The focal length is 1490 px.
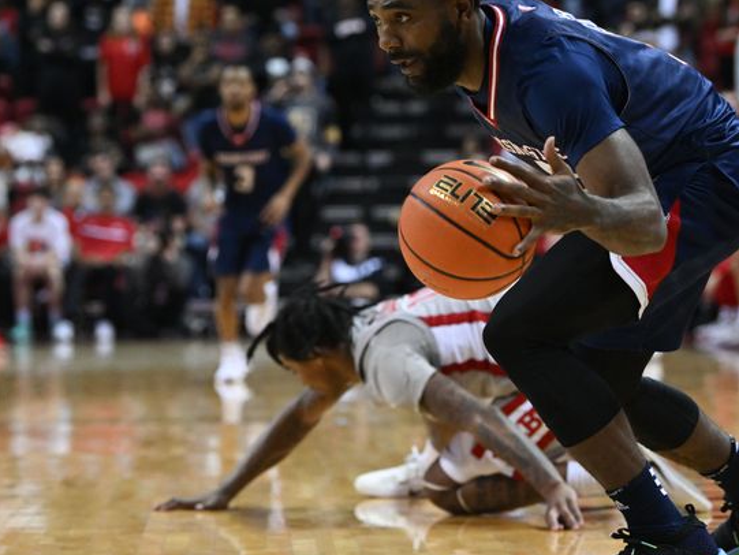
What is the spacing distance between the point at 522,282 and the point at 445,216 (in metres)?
0.31

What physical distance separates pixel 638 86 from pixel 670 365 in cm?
723

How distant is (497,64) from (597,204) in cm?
53

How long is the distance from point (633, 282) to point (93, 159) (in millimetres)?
12288

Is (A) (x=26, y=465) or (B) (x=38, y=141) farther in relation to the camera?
(B) (x=38, y=141)

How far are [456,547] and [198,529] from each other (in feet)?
2.73

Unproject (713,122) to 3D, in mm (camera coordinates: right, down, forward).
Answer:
(861, -388, 3687)

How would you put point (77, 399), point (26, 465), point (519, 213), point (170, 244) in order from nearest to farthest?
1. point (519, 213)
2. point (26, 465)
3. point (77, 399)
4. point (170, 244)

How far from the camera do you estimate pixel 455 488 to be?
491 cm

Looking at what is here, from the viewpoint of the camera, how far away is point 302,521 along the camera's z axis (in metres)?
4.75

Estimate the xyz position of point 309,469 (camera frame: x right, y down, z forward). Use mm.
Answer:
(-236, 754, 5880)

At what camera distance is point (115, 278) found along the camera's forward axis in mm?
14805

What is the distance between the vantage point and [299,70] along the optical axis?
15772 mm

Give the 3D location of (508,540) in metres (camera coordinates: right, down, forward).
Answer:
(0.41, 0.78, 4.39)

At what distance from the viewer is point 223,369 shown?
9521 millimetres

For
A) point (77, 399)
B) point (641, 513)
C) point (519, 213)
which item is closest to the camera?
point (519, 213)

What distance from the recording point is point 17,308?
1445 cm

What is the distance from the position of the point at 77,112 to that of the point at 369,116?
3.31 meters

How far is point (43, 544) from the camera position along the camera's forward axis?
440cm

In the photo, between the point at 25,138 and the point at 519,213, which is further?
the point at 25,138

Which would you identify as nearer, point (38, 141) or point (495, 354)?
point (495, 354)

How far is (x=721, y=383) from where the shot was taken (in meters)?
9.12

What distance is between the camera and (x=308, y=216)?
1495 cm
